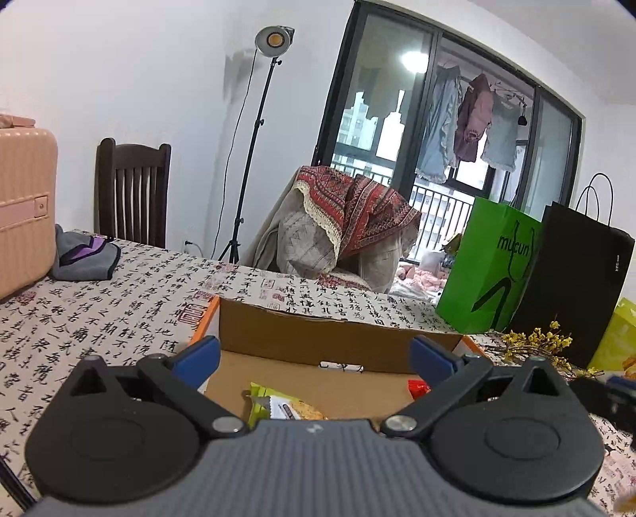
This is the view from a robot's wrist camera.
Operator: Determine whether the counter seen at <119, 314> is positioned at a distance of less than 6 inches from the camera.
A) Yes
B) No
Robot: B
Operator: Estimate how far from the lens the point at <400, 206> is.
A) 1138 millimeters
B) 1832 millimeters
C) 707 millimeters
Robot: A
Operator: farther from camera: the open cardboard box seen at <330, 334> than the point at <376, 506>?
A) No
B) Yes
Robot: B
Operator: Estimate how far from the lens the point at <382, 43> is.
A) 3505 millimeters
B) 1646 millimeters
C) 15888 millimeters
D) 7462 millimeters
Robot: B
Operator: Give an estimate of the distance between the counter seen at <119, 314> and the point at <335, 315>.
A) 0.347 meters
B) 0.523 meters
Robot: A
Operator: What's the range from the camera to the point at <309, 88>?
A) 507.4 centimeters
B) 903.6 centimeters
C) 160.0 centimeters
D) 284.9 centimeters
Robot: C
